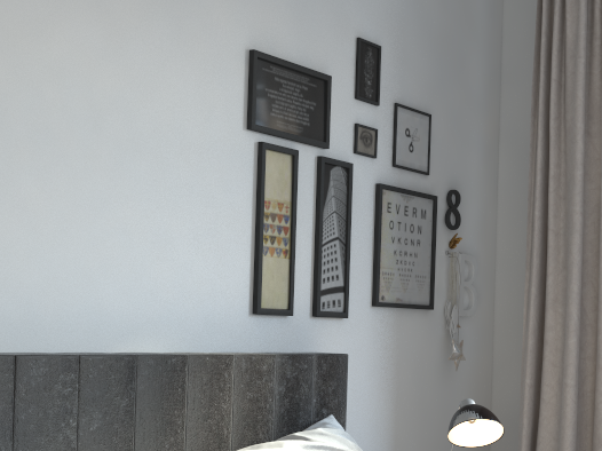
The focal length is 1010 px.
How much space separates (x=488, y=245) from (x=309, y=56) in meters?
1.25

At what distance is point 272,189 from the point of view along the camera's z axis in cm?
302

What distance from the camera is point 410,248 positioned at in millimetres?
3582

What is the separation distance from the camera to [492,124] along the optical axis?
4.08 m

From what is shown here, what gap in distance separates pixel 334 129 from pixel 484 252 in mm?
1038

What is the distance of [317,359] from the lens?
2913 mm

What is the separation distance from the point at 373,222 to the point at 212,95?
0.83 m

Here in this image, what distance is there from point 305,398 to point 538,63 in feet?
5.48

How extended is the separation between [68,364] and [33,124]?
1.88 ft

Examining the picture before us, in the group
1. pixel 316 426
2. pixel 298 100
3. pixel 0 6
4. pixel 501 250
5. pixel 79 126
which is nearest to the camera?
pixel 0 6

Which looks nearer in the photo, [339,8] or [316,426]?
[316,426]

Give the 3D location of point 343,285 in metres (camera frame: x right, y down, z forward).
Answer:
(0.14, 0.19, 3.27)

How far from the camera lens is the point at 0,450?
2.09m

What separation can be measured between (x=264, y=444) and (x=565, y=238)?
1561 mm

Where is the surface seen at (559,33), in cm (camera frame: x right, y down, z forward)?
(94, -69, 374)

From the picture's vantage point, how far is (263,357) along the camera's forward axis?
2.73m

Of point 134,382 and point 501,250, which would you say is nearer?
point 134,382

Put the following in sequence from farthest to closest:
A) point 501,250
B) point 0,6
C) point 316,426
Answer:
point 501,250 → point 316,426 → point 0,6

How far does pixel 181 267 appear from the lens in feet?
8.98

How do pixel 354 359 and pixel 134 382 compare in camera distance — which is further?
pixel 354 359

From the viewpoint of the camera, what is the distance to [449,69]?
12.6 ft

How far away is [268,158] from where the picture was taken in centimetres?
301

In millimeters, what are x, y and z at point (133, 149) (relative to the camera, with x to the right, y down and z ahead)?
(-428, -192, 2624)
